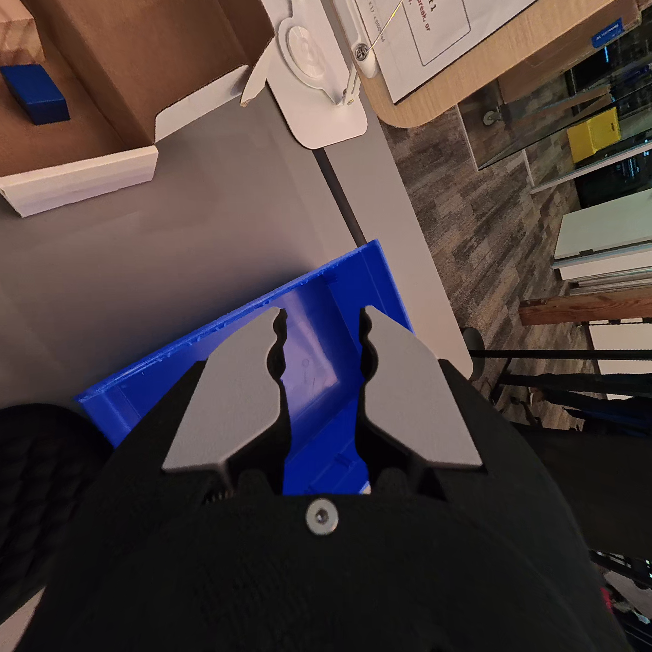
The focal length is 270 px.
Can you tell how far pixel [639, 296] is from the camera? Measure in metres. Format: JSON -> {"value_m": 1.99}
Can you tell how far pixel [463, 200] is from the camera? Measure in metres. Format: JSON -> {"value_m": 2.12}
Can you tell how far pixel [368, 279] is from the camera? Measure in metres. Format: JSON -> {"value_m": 0.34}
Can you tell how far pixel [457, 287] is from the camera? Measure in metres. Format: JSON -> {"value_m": 1.99}
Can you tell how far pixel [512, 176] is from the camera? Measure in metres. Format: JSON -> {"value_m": 2.76}
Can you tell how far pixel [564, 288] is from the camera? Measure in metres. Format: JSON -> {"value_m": 3.57}
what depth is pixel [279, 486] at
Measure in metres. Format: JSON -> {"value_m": 0.31}
